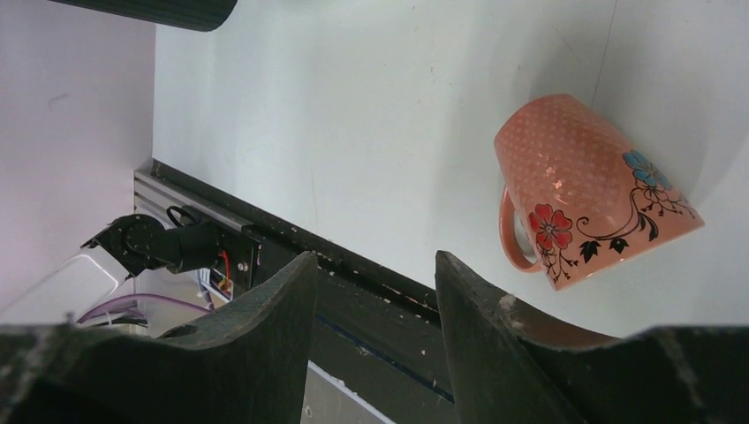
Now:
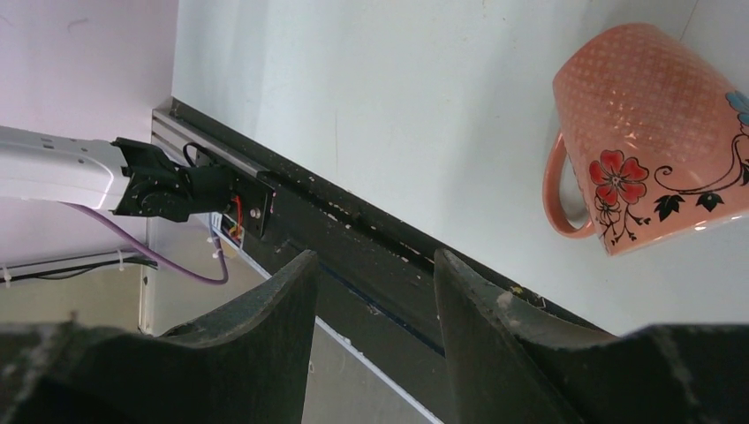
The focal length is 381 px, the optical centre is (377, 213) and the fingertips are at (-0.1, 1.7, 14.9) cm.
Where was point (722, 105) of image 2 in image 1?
[621, 164]
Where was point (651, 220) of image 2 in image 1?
[578, 262]
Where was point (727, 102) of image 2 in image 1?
[624, 161]
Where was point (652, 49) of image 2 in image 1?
[565, 119]
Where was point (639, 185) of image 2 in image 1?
[567, 233]
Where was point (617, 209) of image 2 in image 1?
[553, 253]
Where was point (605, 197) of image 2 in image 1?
[543, 243]
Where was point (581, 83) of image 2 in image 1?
[514, 146]
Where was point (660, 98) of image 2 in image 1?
[574, 160]
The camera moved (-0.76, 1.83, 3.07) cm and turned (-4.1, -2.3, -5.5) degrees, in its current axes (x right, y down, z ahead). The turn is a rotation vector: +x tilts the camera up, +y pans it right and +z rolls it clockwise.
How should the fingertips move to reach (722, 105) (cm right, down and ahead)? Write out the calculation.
Same point in image 1: (621, 164)
Lens distortion: small
With the camera's turn undone = (621, 164) rotated by (4.1, 2.3, 5.5) degrees = (651, 160)
Disparity in x = 651 − 722 = -71 px
Pixels from centre = 651 − 377 = 274 px
Depth = (focal length × move right − pixels from centre × move ahead) ÷ disparity = (381 × (-0.76) − 274 × 3.07) ÷ (-71) = (-289.56 − 841.18) ÷ (-71) = -1130.74 ÷ (-71) = 15.9 cm
Right of the camera ≈ 14.6 cm
Down from the camera ≈ -4.6 cm
From the fingertips = (right, down, depth) − fingertips = (14.6, -4.6, 15.9) − (-0.1, 1.7, 14.9) = (14.7, -6.3, 1.0) cm
Is that point where the fingertips would close? no
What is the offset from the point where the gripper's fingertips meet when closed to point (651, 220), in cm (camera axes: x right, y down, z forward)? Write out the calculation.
Same point in image 1: (578, 262)
Lens distortion: small
With the camera's turn undone = (578, 262) rotated by (4.1, 2.3, 5.5) degrees = (592, 255)
Disparity in x = 592 − 651 = -59 px
Pixels from centre = 592 − 377 = 215 px
Depth = (focal length × move right − pixels from centre × move ahead) ÷ disparity = (381 × (-0.76) − 215 × 3.07) ÷ (-59) = (-289.56 − 660.05) ÷ (-59) = -949.61 ÷ (-59) = 16.1 cm
Right of the camera = (x − centre x) × depth ÷ focal length = (651 − 377) × 16.1 ÷ 381 = 11.6 cm
Down from the camera = (y − centre y) × depth ÷ focal length = (220 − 213) × 16.1 ÷ 381 = 0.3 cm
From the fingertips = (right, down, depth) − fingertips = (11.6, 0.3, 16.1) − (-0.1, 1.7, 14.9) = (11.7, -1.4, 1.2) cm
Is that point where the fingertips would close? no
